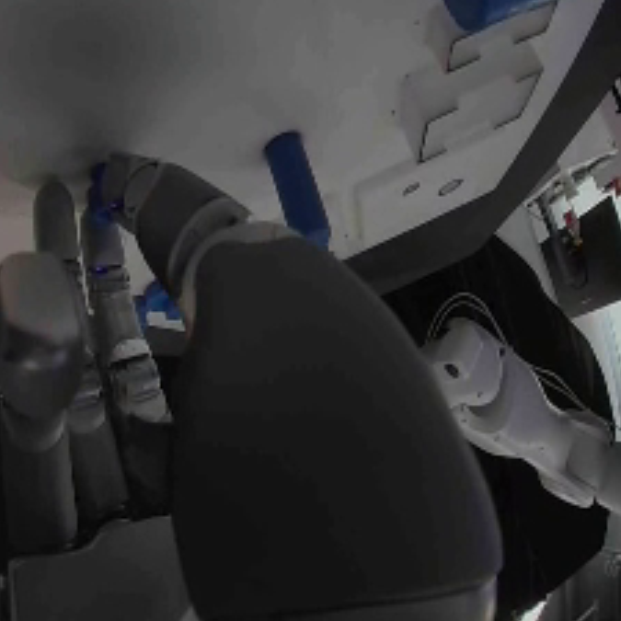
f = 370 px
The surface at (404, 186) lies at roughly 0.260 m from the camera.
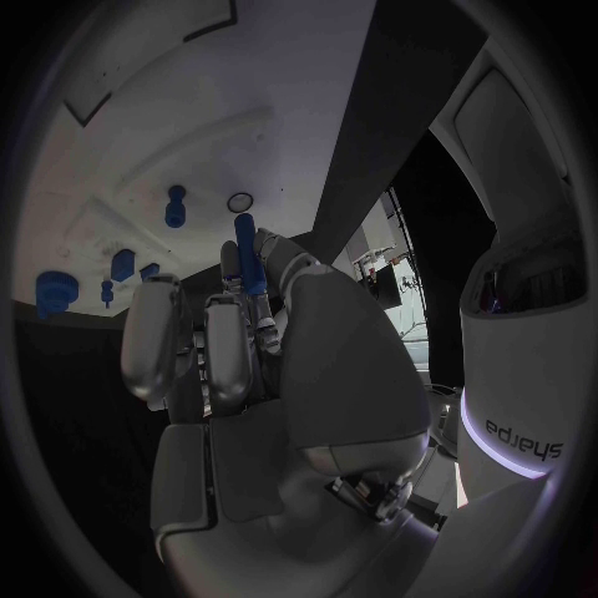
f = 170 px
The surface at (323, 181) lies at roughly 0.149 m from the camera.
